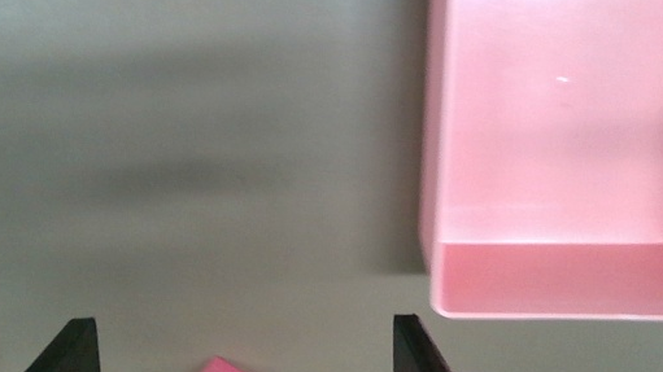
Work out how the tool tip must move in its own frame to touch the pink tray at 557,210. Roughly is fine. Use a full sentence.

The hand-frame displacement from the fingertips to the pink tray at 557,210 is 26 cm right, 4 cm down and 28 cm forward.

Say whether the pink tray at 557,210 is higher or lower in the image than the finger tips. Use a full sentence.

The pink tray at 557,210 is higher in the image.

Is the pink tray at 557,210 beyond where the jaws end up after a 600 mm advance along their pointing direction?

no

